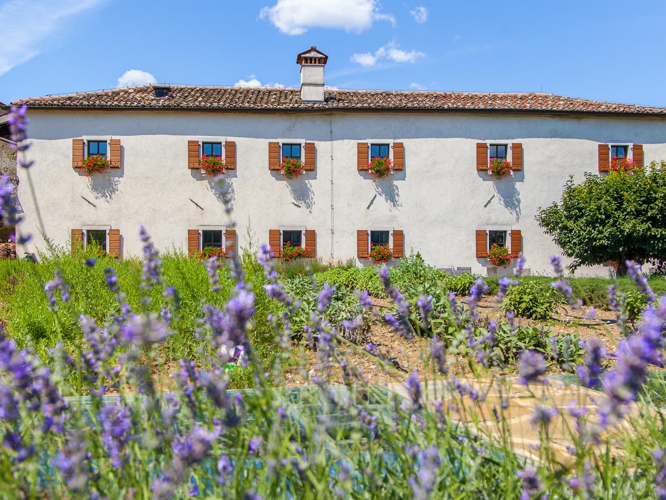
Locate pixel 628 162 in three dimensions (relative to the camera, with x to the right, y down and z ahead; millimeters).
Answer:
(8966, -2635, 16010)

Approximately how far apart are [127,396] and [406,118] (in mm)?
15188

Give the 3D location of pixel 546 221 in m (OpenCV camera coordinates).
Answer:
(5.85, -0.78, 14.48)

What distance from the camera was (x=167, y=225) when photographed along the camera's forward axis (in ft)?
51.6

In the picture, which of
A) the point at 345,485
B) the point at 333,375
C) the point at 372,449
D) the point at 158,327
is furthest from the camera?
the point at 333,375

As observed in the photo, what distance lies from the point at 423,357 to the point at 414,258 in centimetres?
1094

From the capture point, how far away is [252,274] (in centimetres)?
422

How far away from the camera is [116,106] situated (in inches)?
604

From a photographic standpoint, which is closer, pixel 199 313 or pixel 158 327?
pixel 158 327

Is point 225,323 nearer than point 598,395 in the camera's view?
Yes

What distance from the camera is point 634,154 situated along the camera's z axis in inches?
644

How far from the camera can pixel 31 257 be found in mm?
4060

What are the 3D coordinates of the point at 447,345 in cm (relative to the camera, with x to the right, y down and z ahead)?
(107, 90, 497)

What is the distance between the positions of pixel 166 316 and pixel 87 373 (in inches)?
40.2

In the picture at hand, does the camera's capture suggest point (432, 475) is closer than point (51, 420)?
Yes

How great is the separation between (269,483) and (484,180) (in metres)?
16.1

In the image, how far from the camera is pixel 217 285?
189 cm

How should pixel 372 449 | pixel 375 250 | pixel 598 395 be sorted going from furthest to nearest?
pixel 375 250, pixel 598 395, pixel 372 449

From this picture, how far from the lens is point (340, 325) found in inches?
208

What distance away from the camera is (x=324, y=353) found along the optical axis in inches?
70.4

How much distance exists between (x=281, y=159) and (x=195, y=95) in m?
3.73

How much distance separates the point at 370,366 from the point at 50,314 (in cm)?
317

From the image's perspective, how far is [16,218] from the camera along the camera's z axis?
163 centimetres
